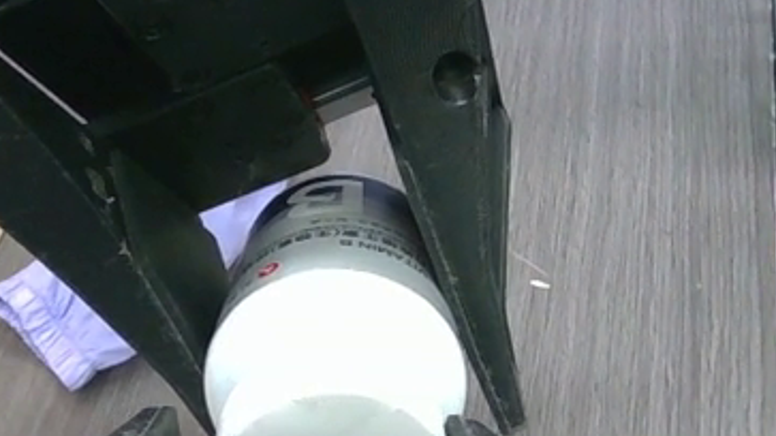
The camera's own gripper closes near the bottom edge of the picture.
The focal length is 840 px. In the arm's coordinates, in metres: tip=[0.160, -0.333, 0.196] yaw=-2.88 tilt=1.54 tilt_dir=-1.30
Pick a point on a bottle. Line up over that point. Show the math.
Bottle: at (334, 364)
Where the gripper would land: (306, 430)
Error right in the picture: about 0.010 m
Error up in the picture: about 0.000 m
Picture right, in the arm's axes = (cos(yaw), sin(yaw)) = (cos(-2.88), sin(-2.88)) = (-0.966, -0.259)
Picture up, in the arm's axes = (-sin(yaw), cos(yaw)) = (0.259, -0.966)
Move = error right * picture right + error up * picture up = 0.010 * (-0.966, -0.259) + 0.000 * (0.259, -0.966) = (-0.010, -0.003) m
New position = tip + move = (0.160, -0.333) + (-0.010, -0.003) = (0.150, -0.336) m
Distance to move = sqrt((-0.010)^2 + (-0.003)^2) = 0.010 m
Already lined up (within 0.02 m)? 0.010 < 0.02, so yes
